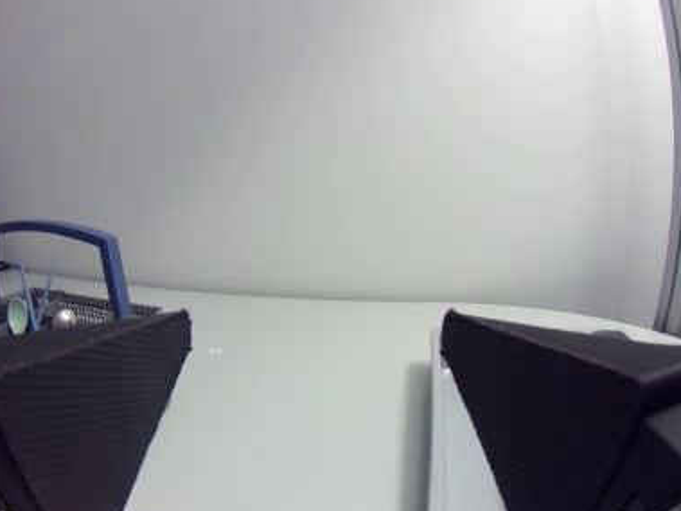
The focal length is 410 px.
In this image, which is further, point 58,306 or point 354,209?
point 354,209

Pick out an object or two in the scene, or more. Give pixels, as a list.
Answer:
- basket (47,288)

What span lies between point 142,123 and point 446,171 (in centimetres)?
64.8

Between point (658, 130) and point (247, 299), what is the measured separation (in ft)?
3.270

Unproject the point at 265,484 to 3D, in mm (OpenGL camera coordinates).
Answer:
(-62, -200, -311)

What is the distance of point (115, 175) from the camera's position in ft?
2.657

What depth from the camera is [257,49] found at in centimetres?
73.2

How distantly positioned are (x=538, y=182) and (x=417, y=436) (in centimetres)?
59.5

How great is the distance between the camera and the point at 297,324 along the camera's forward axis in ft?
2.240

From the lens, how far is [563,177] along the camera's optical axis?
75.2 centimetres

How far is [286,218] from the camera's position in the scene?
80.9 centimetres

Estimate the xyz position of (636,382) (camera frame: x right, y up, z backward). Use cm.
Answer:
(4.0, -1.8, -4.2)

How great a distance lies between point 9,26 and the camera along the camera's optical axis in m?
0.733

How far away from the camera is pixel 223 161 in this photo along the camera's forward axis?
2.593ft

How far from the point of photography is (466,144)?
755mm

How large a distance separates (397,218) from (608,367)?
29.74 inches

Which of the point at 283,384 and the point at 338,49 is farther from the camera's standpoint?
the point at 338,49

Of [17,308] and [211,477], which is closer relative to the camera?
[211,477]
